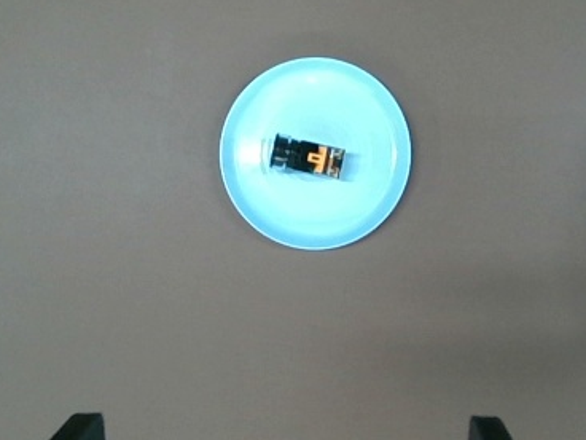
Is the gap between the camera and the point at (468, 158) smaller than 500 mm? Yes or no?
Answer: No
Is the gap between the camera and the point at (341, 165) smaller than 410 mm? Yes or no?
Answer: No
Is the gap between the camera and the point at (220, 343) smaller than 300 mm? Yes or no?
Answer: No
